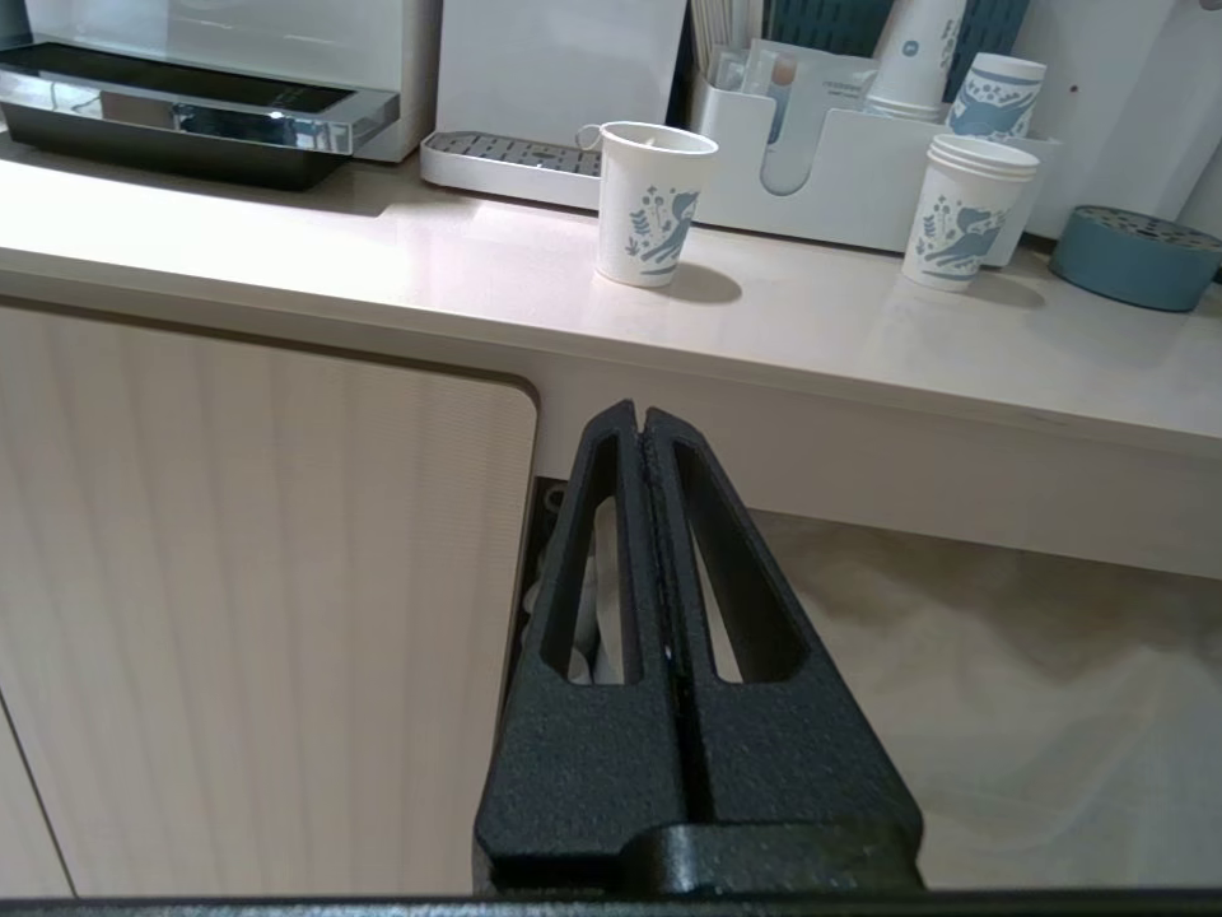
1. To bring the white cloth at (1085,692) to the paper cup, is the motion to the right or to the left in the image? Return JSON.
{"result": "left"}
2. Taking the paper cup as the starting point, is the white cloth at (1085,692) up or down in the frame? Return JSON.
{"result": "down"}
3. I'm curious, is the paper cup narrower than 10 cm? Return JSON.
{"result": true}
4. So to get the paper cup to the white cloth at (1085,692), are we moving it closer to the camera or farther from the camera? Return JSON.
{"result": "farther"}
